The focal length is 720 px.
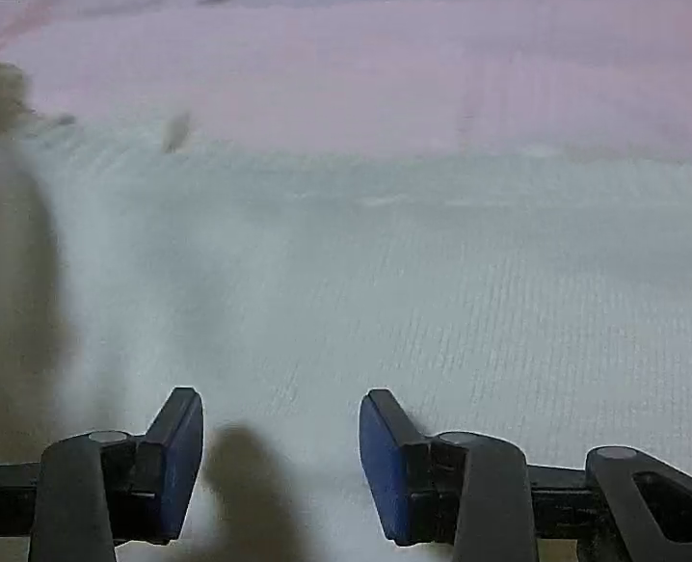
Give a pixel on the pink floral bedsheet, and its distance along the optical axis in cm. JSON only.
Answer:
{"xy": [477, 48], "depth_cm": 34.4}

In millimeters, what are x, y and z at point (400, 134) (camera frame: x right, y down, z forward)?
(23, -60, 291)

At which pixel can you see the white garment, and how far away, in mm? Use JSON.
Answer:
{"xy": [381, 262], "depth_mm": 235}

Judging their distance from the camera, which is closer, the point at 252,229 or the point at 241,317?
the point at 241,317

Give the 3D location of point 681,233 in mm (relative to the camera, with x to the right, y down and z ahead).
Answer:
(119, -15, 235)

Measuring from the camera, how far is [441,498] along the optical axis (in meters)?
0.100

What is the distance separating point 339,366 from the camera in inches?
8.08

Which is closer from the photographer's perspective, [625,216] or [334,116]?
[625,216]

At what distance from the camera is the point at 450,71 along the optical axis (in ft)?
1.073

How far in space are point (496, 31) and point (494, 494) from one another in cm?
31.8

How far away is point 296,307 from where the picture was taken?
0.223 metres

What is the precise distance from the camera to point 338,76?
33.2 cm

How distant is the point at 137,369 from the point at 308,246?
0.072 m

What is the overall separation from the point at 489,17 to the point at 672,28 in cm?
10.7

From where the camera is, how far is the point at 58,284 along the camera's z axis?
0.230 metres

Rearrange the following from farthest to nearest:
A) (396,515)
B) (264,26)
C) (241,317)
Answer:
(264,26) > (241,317) > (396,515)

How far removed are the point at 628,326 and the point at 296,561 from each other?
119 millimetres

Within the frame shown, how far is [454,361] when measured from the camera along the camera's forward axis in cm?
20.3

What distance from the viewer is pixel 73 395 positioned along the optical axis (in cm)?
19.3
